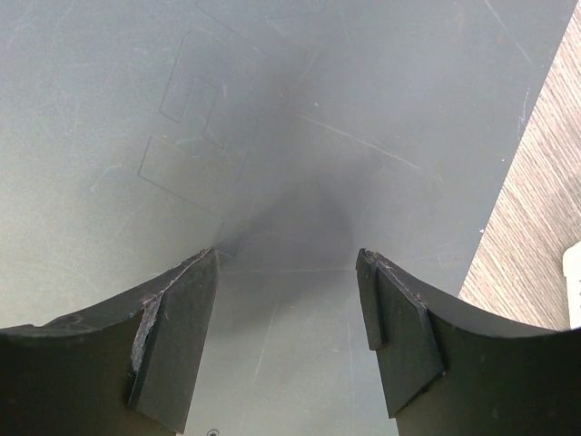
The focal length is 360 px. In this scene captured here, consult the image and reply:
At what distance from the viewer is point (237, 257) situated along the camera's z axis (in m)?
0.15

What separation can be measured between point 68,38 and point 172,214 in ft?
0.24

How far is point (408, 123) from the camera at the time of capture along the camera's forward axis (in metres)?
0.16

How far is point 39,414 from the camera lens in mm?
54

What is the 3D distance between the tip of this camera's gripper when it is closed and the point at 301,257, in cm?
1.3

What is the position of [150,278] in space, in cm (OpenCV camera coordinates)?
(-5.9, 2.5, 14.8)

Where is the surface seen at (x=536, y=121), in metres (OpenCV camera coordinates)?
(0.158, -0.062, 0.228)

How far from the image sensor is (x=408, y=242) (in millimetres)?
174

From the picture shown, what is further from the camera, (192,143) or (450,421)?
(192,143)

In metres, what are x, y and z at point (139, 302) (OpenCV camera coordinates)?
(-0.039, 0.021, 0.090)

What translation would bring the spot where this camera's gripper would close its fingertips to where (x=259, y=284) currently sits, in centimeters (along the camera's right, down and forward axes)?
(-1.2, 1.2, 0.9)

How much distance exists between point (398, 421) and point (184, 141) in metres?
0.12

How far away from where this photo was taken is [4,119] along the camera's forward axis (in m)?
0.13

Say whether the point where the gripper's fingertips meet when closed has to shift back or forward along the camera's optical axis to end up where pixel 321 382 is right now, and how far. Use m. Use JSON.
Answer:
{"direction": "forward", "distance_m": 0.027}

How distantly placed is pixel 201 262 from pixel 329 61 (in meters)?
0.10

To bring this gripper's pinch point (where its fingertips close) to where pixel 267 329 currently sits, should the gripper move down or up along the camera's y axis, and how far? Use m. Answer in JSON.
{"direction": "down", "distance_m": 0.033}

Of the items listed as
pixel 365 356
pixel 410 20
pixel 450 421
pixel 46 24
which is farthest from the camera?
pixel 365 356

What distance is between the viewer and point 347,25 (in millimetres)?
150

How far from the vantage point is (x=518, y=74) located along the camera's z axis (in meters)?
0.17

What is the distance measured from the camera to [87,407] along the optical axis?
64mm

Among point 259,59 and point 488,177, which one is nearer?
point 259,59

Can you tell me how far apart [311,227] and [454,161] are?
7.8 centimetres

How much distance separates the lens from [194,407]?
0.16 m

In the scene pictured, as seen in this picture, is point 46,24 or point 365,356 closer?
point 46,24

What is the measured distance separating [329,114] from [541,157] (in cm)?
17.0

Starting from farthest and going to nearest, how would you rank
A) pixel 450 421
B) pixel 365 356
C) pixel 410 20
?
pixel 365 356
pixel 410 20
pixel 450 421

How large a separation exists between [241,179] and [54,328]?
93 mm
